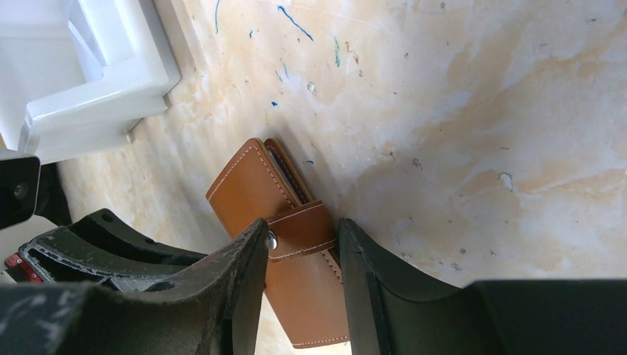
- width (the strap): 1.1 inches.
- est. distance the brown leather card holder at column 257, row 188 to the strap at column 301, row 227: 1.2 inches.
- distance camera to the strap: 5.9 inches.
